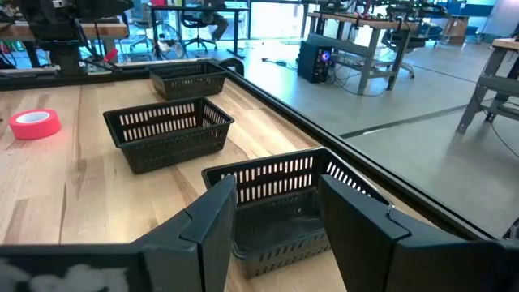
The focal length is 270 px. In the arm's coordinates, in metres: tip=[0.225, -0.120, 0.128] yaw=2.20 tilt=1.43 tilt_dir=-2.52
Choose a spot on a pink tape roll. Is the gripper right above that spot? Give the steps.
Pink tape roll: at (35, 124)
Spot straight below the gripper: below the picture
Offset right in the picture ≈ -0.343 m
Offset up in the picture ≈ 0.272 m
Picture right, in the arm's axes = (cos(yaw), sin(yaw)) = (cos(2.20), sin(2.20)) = (-0.589, 0.808)
Picture up, in the arm's axes = (-sin(yaw), cos(yaw)) = (-0.808, -0.589)
Move = offset right × picture right + offset up × picture up = -0.343 × (-0.589, 0.808) + 0.272 × (-0.808, -0.589) = (-0.018, -0.437) m
Target = tip + move = (0.225, -0.120) + (-0.018, -0.437) = (0.207, -0.557) m
Distance to move = √((-0.018)² + (-0.437)²) = 0.437 m
Lined up (within 0.02 m)? 0.437 ≥ 0.02, so no
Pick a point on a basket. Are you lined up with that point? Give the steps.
Basket: at (280, 234)
Spot straight below the gripper: below the picture
Offset right in the picture ≈ 0.016 m
Offset up in the picture ≈ 0.106 m
Picture right, in the arm's axes = (cos(yaw), sin(yaw)) = (cos(2.20), sin(2.20)) = (-0.589, 0.808)
Picture up, in the arm's axes = (-sin(yaw), cos(yaw)) = (-0.808, -0.589)
Move = offset right × picture right + offset up × picture up = 0.016 × (-0.589, 0.808) + 0.106 × (-0.808, -0.589) = (-0.095, -0.050) m
Target = tip + move = (0.225, -0.120) + (-0.095, -0.050) = (0.130, -0.170) m
Distance to move = √((-0.095)² + (-0.050)²) = 0.107 m
Lined up (within 0.02 m)? 0.107 ≥ 0.02, so no
